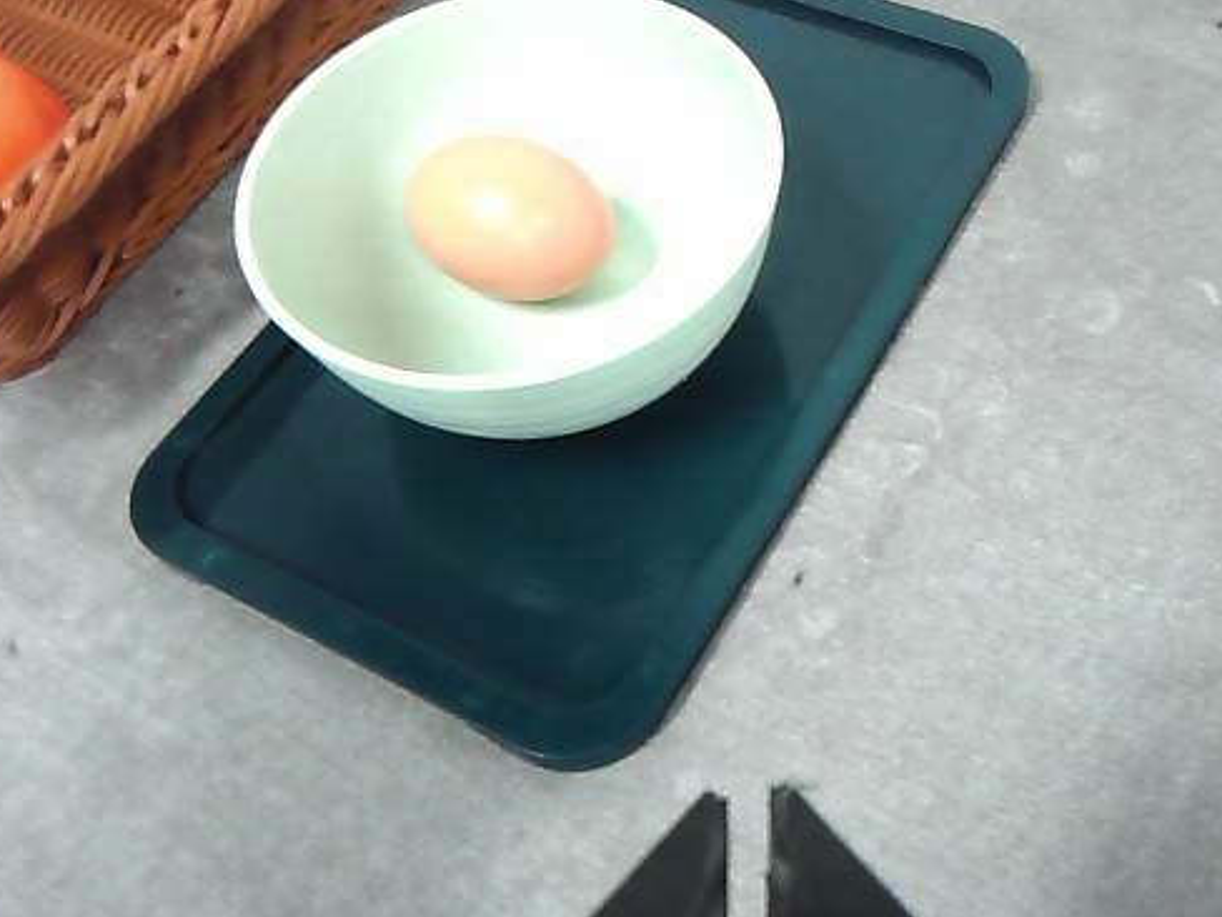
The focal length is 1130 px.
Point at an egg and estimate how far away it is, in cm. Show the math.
Pixel: (507, 221)
Edges: (416, 170), (602, 263)
Span in pixels = √((602 − 416)² + (263 − 170)²) = 208 px
True span ≈ 5.3 cm
Distance = focal length × true span / span in pixels = 1130 × 5.3 / 208 = 28.8 cm
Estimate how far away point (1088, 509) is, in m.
0.29
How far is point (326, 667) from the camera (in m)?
0.29
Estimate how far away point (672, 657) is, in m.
0.27
